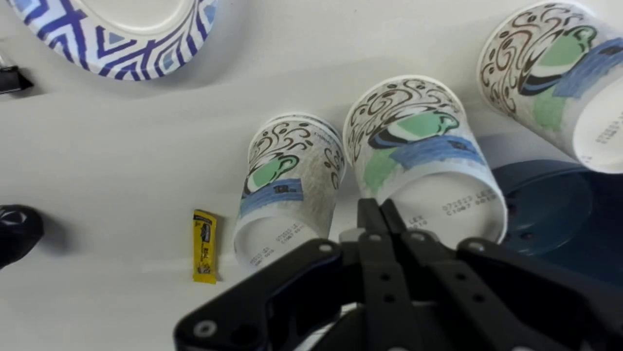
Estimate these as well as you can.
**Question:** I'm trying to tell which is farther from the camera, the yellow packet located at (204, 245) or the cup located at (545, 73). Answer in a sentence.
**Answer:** From the camera's viewpoint, the farther of the yellow packet located at (204, 245) and the cup located at (545, 73) is the yellow packet.

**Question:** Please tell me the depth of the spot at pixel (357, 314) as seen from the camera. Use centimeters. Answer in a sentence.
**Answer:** Looking through the camera, the spot at pixel (357, 314) is about 9.4 centimeters away.

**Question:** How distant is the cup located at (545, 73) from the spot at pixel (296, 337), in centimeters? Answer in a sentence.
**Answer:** The actual distance between the spot at pixel (296, 337) and the cup located at (545, 73) is close to 20.5 centimeters.

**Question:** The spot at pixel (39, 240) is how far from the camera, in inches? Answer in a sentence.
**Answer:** The range from the camera to the spot at pixel (39, 240) is 16.8 inches.

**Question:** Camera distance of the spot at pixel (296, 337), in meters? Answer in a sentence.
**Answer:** From where the picture was taken, the spot at pixel (296, 337) is about 0.109 meters away.

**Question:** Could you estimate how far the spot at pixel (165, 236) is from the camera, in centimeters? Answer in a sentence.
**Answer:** The camera is separated from the spot at pixel (165, 236) by 40.8 centimeters.

